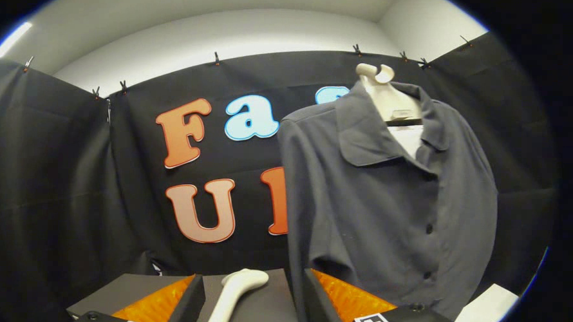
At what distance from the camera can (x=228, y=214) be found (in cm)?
89.0

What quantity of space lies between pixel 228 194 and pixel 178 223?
11.73 inches

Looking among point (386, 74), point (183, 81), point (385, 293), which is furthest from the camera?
point (183, 81)

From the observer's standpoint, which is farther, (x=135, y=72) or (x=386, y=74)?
(x=135, y=72)

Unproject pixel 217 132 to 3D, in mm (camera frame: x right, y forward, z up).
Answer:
(-320, 956, 163)

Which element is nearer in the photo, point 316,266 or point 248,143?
point 316,266

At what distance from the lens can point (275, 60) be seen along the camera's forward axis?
107.7 centimetres

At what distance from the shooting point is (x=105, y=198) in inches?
28.45

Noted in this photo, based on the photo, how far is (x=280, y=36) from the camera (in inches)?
49.56

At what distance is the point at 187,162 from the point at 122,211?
467 mm

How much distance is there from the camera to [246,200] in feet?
2.99

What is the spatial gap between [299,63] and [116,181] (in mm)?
1233

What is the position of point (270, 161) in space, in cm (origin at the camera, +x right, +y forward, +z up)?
(-7.1, 95.8, -0.1)

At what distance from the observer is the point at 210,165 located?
0.92 metres

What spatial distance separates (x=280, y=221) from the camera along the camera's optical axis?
0.91m

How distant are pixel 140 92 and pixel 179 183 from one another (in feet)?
2.24

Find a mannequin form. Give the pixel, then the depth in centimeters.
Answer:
[388,96], 36.7 centimeters

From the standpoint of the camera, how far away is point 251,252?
0.88 m
